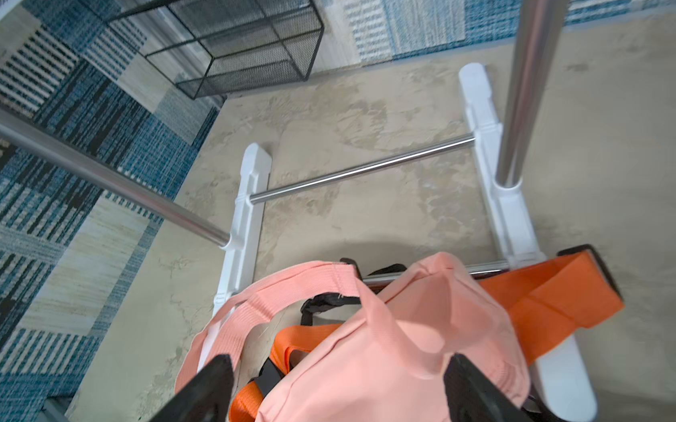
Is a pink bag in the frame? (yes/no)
yes
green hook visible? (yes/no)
no
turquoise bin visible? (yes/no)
no
